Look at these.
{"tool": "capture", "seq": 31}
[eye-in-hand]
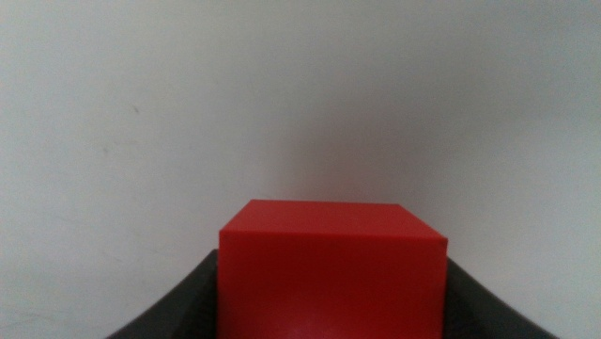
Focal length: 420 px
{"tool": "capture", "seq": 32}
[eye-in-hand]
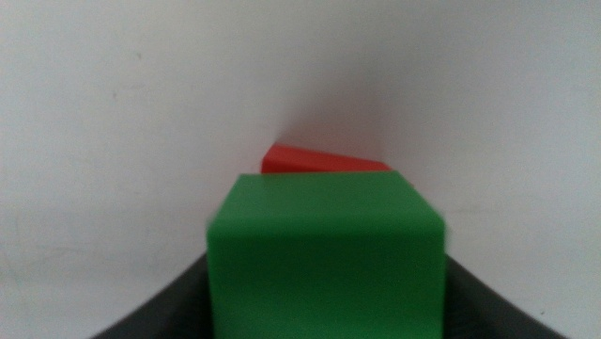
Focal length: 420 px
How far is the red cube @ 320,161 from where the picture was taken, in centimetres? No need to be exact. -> 17
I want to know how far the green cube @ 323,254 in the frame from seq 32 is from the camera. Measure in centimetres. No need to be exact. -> 8
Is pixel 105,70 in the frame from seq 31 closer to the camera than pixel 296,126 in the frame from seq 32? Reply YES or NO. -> YES
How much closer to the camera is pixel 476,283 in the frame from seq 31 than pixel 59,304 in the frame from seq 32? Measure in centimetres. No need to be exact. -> 9
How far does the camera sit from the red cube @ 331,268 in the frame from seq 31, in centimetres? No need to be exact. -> 9
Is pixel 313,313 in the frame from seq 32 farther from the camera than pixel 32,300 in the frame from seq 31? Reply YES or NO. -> NO
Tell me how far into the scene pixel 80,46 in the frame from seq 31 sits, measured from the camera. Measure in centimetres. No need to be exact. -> 16
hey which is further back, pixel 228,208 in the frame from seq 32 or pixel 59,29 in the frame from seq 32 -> pixel 59,29 in the frame from seq 32
